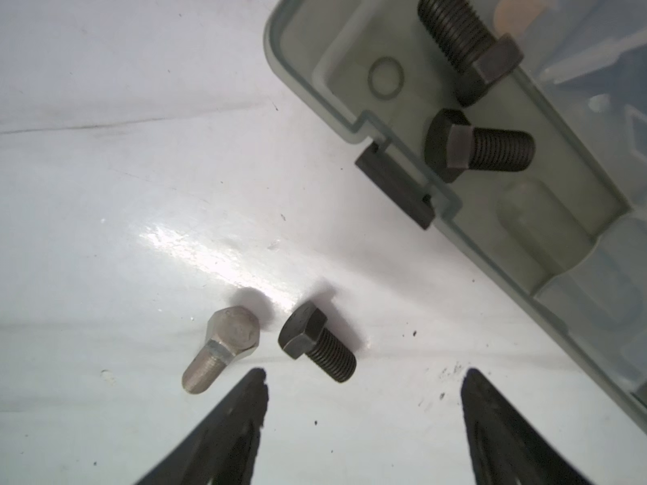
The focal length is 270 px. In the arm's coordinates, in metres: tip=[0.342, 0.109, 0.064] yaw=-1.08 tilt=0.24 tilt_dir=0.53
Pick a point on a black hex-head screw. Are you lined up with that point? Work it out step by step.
Black hex-head screw: at (305, 336)
Where the gripper would land: (365, 310)
Error right in the image ≈ -0.027 m
Error up in the image ≈ 0.001 m
Image right, in the arm's axes = (cos(yaw), sin(yaw)) = (cos(-1.08), sin(-1.08)) = (0.471, -0.882)
Image up, in the arm's axes = (-sin(yaw), cos(yaw)) = (0.882, 0.471)
Move = error right × image right + error up × image up = -0.027 × (0.471, -0.882) + 0.001 × (0.882, 0.471) = (-0.012, 0.024) m
Target = tip + move = (0.342, 0.109) + (-0.012, 0.024) = (0.330, 0.133) m
Length of the move = √((-0.012)² + 0.024²) = 0.027 m
Lined up (within 0.02 m)? 0.027 ≥ 0.02, so no
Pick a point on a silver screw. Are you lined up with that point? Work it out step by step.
Silver screw: at (232, 324)
Where the gripper would land: (365, 310)
Error right in the image ≈ -0.066 m
Error up in the image ≈ -0.001 m
Image right, in the arm's axes = (cos(yaw), sin(yaw)) = (cos(-1.08), sin(-1.08)) = (0.471, -0.882)
Image up, in the arm's axes = (-sin(yaw), cos(yaw)) = (0.882, 0.471)
Move = error right × image right + error up × image up = -0.066 × (0.471, -0.882) + (-0.001) × (0.882, 0.471) = (-0.032, 0.058) m
Target = tip + move = (0.342, 0.109) + (-0.032, 0.058) = (0.310, 0.167) m
Length of the move = √((-0.032)² + 0.058²) = 0.066 m
Lined up (within 0.02 m)? 0.066 ≥ 0.02, so no
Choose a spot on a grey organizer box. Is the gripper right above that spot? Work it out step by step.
Grey organizer box: at (615, 236)
Where the gripper would land: (365, 310)
Error right in the image ≈ 0.122 m
Error up in the image ≈ 0.040 m
Image right, in the arm's axes = (cos(yaw), sin(yaw)) = (cos(-1.08), sin(-1.08)) = (0.471, -0.882)
Image up, in the arm's axes = (-sin(yaw), cos(yaw)) = (0.882, 0.471)
Move = error right × image right + error up × image up = 0.122 × (0.471, -0.882) + 0.040 × (0.882, 0.471) = (0.093, -0.089) m
Target = tip + move = (0.342, 0.109) + (0.093, -0.089) = (0.435, 0.020) m
Length of the move = √(0.093² + (-0.089)²) = 0.129 m
Lined up (within 0.02 m)? 0.129 ≥ 0.02, so no
